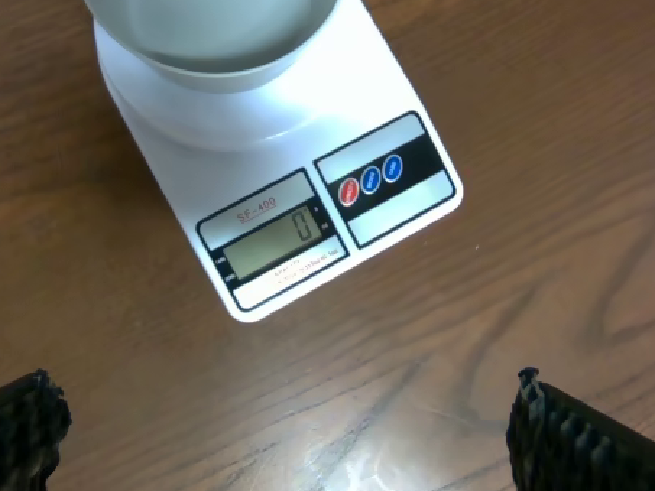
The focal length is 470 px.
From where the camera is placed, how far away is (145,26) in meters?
0.23

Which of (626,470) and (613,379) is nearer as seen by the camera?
(626,470)

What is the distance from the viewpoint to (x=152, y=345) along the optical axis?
255mm

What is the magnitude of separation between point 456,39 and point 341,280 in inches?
6.75

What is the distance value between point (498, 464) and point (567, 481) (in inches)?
8.66

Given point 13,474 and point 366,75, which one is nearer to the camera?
point 13,474

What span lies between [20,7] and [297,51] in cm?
19.2

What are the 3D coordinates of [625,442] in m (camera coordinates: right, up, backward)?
(0.044, -0.029, -0.072)

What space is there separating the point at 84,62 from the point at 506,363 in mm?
307

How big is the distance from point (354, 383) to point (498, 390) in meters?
0.09

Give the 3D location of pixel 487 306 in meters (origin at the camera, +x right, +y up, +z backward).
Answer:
(0.095, -0.037, -0.288)

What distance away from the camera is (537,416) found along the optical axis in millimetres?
93

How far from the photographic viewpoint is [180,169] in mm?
245

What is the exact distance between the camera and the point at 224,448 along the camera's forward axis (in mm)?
256

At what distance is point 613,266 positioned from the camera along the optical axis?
304mm

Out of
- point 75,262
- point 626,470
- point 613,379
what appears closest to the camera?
point 626,470

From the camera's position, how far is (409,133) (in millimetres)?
271

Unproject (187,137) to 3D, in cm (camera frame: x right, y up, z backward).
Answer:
(-7.2, 5.6, -23.6)

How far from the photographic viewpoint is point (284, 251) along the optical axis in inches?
10.05

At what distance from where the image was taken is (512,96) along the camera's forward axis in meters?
0.31

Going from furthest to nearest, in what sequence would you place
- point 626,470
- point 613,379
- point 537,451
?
point 613,379, point 537,451, point 626,470

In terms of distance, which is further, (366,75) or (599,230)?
(599,230)

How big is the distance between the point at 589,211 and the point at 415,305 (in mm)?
128
